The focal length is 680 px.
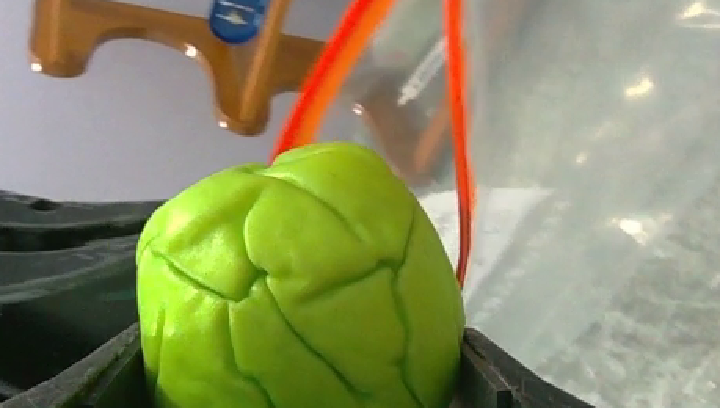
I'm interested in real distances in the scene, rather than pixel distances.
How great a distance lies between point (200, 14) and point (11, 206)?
506mm

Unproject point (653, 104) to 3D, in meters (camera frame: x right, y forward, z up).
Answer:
(0.155, 0.371, 0.052)

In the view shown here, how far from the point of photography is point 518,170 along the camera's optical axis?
1.536 ft

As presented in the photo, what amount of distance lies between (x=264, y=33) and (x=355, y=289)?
15.73 inches

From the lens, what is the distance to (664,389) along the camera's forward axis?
1.121 feet

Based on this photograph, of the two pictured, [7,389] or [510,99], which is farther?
[510,99]

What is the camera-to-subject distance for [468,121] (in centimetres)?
52.3

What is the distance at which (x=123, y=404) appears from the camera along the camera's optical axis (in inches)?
4.34

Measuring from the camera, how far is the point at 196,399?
0.367ft

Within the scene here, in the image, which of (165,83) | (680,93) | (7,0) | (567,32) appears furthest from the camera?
(165,83)

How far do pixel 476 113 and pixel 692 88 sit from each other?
18.7 cm

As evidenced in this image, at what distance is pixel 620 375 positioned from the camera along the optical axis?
0.367 m

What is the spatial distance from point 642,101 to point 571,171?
0.203 ft

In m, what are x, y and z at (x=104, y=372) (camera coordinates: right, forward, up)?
(-0.042, 0.109, -0.028)

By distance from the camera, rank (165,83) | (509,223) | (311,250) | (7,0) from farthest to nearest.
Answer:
(165,83), (7,0), (509,223), (311,250)

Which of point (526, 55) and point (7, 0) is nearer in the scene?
point (526, 55)

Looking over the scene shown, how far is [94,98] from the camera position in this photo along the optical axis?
2.097 feet

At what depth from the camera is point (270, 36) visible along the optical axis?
0.474 m

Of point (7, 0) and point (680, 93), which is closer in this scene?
point (680, 93)

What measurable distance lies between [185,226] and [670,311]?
300 mm

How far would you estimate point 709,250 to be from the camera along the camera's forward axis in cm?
32.9

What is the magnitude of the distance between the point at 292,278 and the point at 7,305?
0.084 metres

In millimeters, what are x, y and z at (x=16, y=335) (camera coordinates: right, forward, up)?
(-84, 160, -32)
